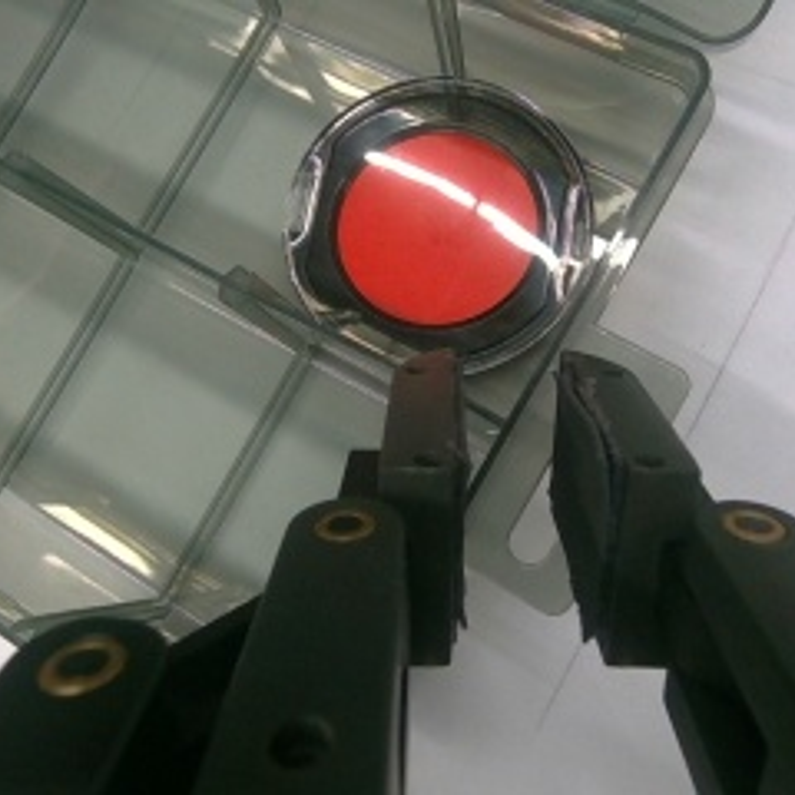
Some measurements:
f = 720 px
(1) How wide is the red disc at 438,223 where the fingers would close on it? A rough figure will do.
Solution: approximately 4 centimeters
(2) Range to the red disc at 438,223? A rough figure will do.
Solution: approximately 14 centimeters
